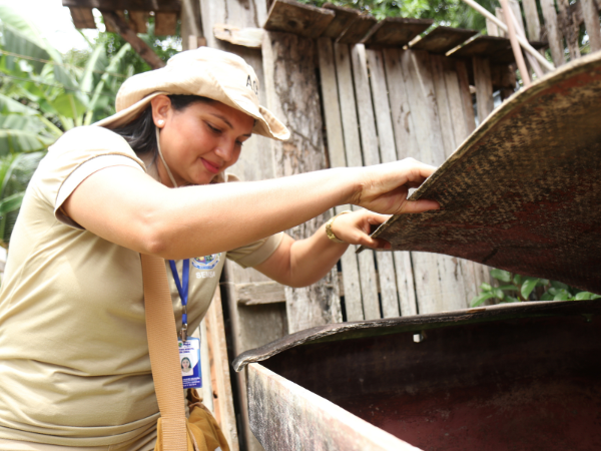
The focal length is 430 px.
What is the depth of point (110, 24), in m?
3.49
